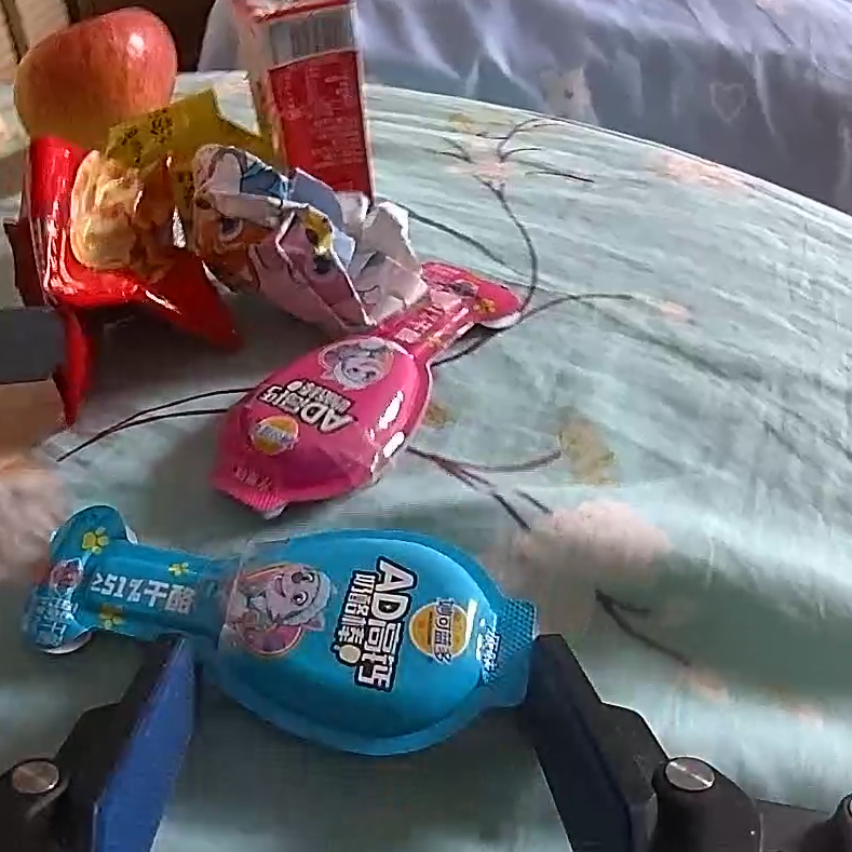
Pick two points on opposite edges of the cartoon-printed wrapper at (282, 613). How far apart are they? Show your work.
Physical span ≈ 3.3 cm
Edge pixels: (262, 717), (298, 537)
Apparent span = √((298 - 262)² + (717 - 537)²) = 184 px
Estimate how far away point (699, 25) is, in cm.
37.8
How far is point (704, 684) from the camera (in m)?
0.114
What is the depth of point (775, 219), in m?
0.218
